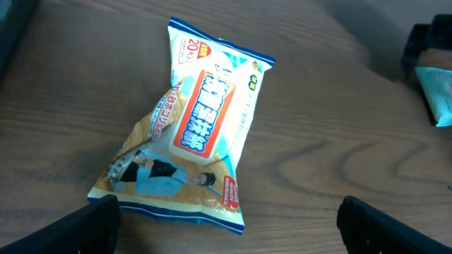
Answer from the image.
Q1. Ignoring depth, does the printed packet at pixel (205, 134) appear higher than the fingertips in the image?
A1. Yes.

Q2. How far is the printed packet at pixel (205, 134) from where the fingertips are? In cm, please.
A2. 13.8 centimetres in a straight line.

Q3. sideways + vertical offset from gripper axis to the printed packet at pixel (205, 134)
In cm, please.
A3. Go 2.2 centimetres left and 3.5 centimetres down.

